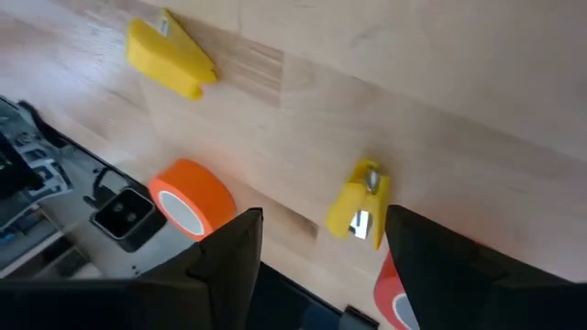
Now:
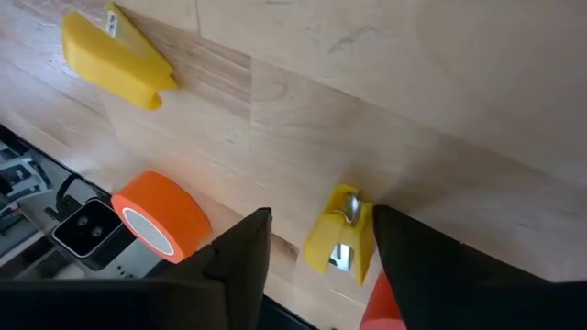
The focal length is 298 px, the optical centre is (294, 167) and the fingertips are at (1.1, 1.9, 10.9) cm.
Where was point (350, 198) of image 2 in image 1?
[370, 171]
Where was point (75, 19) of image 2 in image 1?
[138, 24]
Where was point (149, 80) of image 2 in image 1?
[193, 73]
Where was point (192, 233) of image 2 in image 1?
[219, 213]
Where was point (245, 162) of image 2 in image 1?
[273, 145]
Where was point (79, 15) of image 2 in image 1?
[141, 20]
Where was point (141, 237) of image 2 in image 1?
[173, 219]
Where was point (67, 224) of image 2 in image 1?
[104, 210]
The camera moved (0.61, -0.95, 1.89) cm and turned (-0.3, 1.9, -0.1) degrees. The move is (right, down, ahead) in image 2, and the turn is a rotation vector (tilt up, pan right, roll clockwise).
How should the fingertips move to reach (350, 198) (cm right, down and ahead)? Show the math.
In image 1: (370, 171)
Lens distortion: small
With the camera's turn undone = (370, 171) rotated by (0.3, -1.9, 0.1) degrees = (360, 170)
Parallax in y = 170 - 198 = -28 px
Pixels from centre = 170 - 167 = 3 px
Depth = (focal length * move down - pixels from centre * move ahead) / parallax = (298 * (-0.95) - 3 * 1.89) / (-28) = (-283.1 - 5.67) / (-28) = -288.77 / (-28) = 10.3 cm
Right of the camera = (x - centre x) * depth / focal length = (350 - 294) * 10.3 / 298 = 1.9 cm
Down from the camera = (y - centre y) * depth / focal length = (198 - 167) * 10.3 / 298 = 1.1 cm
Offset = (right, down, depth) - fingertips = (1.9, 1.1, 10.3) - (1.1, 1.9, 10.9) = (0.8, -0.8, -0.6) cm
Is that point where the fingertips would close? yes
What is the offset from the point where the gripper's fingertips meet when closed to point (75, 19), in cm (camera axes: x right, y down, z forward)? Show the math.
In image 1: (138, 24)
Lens distortion: small
With the camera's turn undone = (138, 24) rotated by (0.3, -1.9, 0.1) degrees = (125, 19)
Parallax in x = 125 - 75 = 50 px
Pixels from centre = 125 - 294 = -169 px
Depth = (focal length * move right - pixels from centre * move ahead) / parallax = (298 * 0.61 - (-169) * 1.89) / 50 = (181.78 - (-319.41)) / 50 = 501.19 / 50 = 10.0 cm
Right of the camera = (x - centre x) * depth / focal length = (75 - 294) * 10.0 / 298 = -7.3 cm
Down from the camera = (y - centre y) * depth / focal length = (19 - 167) * 10.0 / 298 = -5.0 cm
Offset = (right, down, depth) - fingertips = (-7.3, -5.0, 10.0) - (1.1, 1.9, 10.9) = (-8.4, -6.9, -0.9) cm
Is that point where the fingertips would close? no
